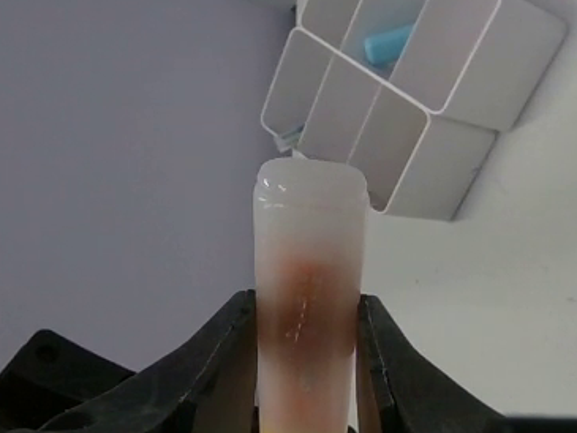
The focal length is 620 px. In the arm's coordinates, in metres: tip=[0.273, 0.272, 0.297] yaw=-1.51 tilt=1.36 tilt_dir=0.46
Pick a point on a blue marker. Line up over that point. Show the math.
Blue marker: at (383, 46)
Going straight down, the gripper lands: right of the picture
Offset right in the picture: about -0.228 m
Offset up in the picture: about 0.242 m
Picture right, in the arm's axes = (cos(yaw), sin(yaw)) = (cos(-1.51), sin(-1.51)) = (0.061, -0.998)
Picture up, in the arm's axes = (-sin(yaw), cos(yaw)) = (0.998, 0.061)
Move = offset right * picture right + offset up * picture up = -0.228 * (0.061, -0.998) + 0.242 * (0.998, 0.061) = (0.228, 0.242) m
Goal = tip + move = (0.273, 0.272) + (0.228, 0.242) = (0.501, 0.514) m
Distance to move = sqrt(0.228^2 + 0.242^2) = 0.332 m
Lined up before moving (within 0.02 m)? 0.332 >= 0.02, so no
